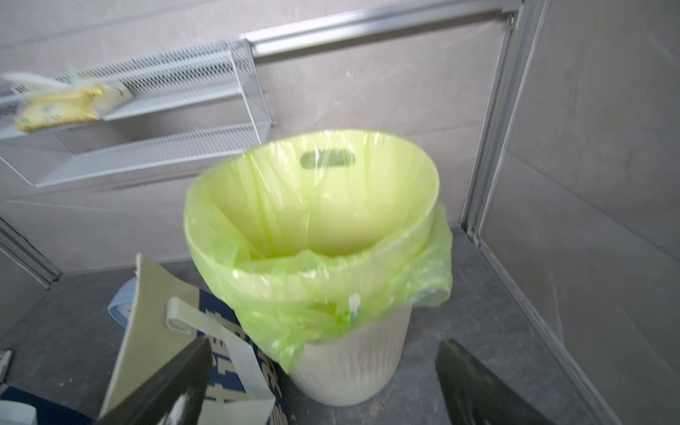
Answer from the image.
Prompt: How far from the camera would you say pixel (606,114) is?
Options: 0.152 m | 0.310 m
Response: 0.310 m

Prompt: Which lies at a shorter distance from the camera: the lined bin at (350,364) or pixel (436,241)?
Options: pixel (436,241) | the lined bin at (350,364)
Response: pixel (436,241)

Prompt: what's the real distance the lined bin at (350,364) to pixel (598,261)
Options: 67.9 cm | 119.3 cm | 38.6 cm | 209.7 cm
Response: 38.6 cm

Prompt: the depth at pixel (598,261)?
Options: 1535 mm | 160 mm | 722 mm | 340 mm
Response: 340 mm

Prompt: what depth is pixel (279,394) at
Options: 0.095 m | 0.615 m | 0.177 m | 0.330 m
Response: 0.330 m

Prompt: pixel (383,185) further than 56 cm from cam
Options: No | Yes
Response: No

